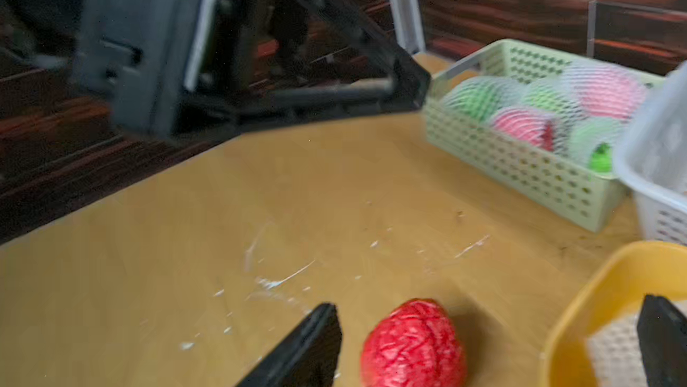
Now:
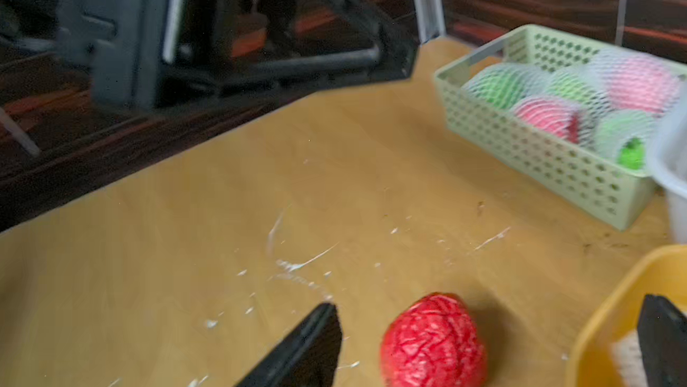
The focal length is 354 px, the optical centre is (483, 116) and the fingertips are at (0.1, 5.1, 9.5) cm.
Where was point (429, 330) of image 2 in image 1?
[408, 334]
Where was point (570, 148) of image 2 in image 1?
[544, 155]
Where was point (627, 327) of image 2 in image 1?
[600, 321]
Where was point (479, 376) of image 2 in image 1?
[458, 377]
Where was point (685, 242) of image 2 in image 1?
[651, 238]
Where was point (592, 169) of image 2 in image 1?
[565, 174]
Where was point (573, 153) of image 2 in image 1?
[547, 160]
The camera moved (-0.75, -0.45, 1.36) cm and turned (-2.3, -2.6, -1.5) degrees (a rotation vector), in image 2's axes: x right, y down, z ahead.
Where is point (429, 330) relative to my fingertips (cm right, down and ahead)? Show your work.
Match in image 1: (408, 334)
Lens distortion: small
Without the rotation = (408, 334) rotated by (2.3, 2.6, 1.5) degrees = (421, 311)
Shift in y = 311 - 330 = -19 px
Pixels from centre = 311 - 116 = 195 px
Depth = (focal length * move down - pixels from centre * move ahead) / shift = (354 * (-0.45) - 195 * 1.36) / (-19) = (-159.3 - 265.2) / (-19) = -424.5 / (-19) = 22.3 cm
Right of the camera: about -3.4 cm
Down from the camera: about 12.6 cm
From the fingertips = (right, down, depth) - fingertips = (-3.4, 12.6, 22.3) - (0.1, 5.1, 9.5) = (-3.5, 7.5, 12.8) cm
Would closing now pinch that exact spot? no
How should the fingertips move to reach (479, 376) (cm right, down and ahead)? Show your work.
Match in image 1: (458, 377)
Lens distortion: small
Without the rotation = (458, 377) rotated by (2.3, 2.6, 1.5) degrees = (468, 355)
Shift in y = 355 - 376 = -21 px
Pixels from centre = 355 - 116 = 239 px
Depth = (focal length * move down - pixels from centre * move ahead) / shift = (354 * (-0.45) - 239 * 1.36) / (-21) = (-159.3 - 325.04) / (-21) = -484.34 / (-21) = 23.1 cm
Right of the camera: about -0.3 cm
Down from the camera: about 15.9 cm
From the fingertips = (right, down, depth) - fingertips = (-0.3, 15.9, 23.1) - (0.1, 5.1, 9.5) = (-0.4, 10.8, 13.6) cm
Would closing now pinch that exact spot? no
